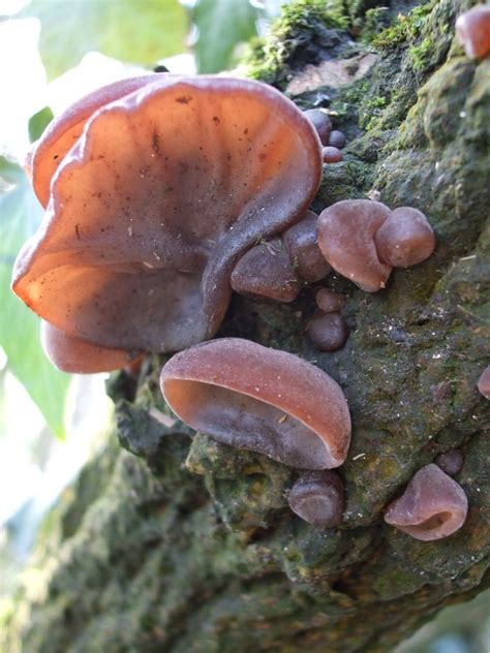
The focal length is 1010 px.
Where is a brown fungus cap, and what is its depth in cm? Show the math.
Location: (165, 210)
Edges: (50, 321), (283, 96)
Size in pixels = √((283 − 50)² + (321 − 96)²) = 324 px
Physical size ≈ 6.2 cm
Distance from the camera = focal length × physical size ÷ size in pixels = 1010 × 6.2 ÷ 324 = 19.3 cm
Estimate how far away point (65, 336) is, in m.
0.216
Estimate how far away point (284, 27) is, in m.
0.229
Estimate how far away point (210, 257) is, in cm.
20.0
